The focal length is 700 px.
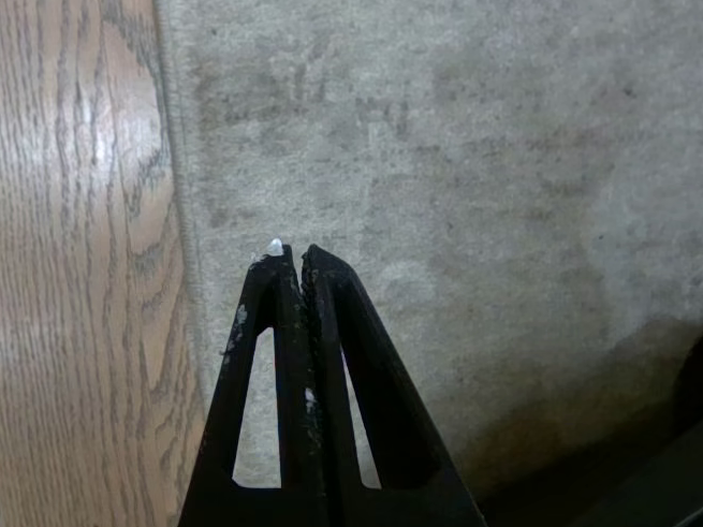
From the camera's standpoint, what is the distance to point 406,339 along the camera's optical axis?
504 mm

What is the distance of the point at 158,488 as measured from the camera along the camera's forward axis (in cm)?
50.3

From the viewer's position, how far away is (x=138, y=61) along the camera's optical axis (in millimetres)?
452

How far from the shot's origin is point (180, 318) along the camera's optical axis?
48.3 cm

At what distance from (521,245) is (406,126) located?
0.370 feet

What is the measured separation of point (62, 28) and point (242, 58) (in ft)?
0.385

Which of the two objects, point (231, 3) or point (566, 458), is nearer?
point (231, 3)

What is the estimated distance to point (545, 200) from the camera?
50.1cm

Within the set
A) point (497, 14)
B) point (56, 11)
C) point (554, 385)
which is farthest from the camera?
point (554, 385)

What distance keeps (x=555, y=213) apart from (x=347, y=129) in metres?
0.151

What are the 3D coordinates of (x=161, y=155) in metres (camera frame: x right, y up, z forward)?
(-0.128, 0.073, 0.464)

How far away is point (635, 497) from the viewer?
1.112 feet

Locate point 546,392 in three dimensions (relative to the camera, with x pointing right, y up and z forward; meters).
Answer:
(0.134, -0.092, 0.525)

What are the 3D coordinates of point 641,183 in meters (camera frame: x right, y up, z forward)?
(0.186, 0.052, 0.508)

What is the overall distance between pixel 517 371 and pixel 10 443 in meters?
0.370

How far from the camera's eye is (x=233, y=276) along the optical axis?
47.8cm

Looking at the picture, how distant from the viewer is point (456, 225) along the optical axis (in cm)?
49.6

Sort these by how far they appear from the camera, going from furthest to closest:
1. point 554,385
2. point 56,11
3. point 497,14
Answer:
point 554,385, point 497,14, point 56,11

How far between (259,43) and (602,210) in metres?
0.253

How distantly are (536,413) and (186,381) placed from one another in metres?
0.251

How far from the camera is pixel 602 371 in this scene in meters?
0.528

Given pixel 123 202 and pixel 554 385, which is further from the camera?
pixel 554 385

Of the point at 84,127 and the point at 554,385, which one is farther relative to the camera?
the point at 554,385
